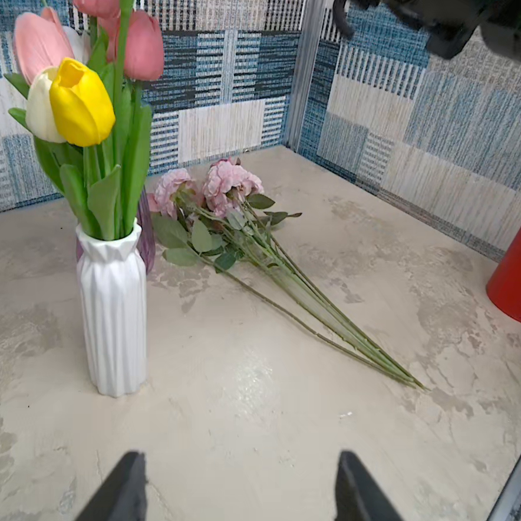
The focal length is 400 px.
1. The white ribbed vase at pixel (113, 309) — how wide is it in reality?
approximately 5.5 cm
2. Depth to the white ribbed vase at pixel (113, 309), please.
approximately 34.8 cm
